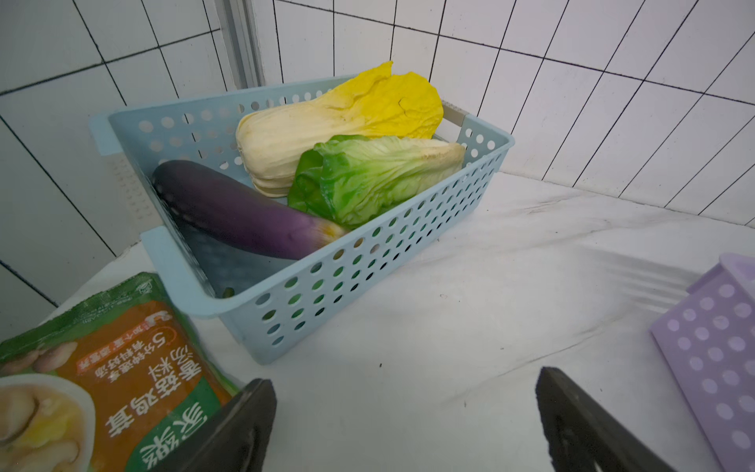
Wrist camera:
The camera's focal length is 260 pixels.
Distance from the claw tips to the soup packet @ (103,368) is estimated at 6.4 inches.
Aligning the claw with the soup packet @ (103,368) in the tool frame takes 6.1 inches left and 1.4 inches down.
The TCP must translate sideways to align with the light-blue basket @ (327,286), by 1.5 inches left.
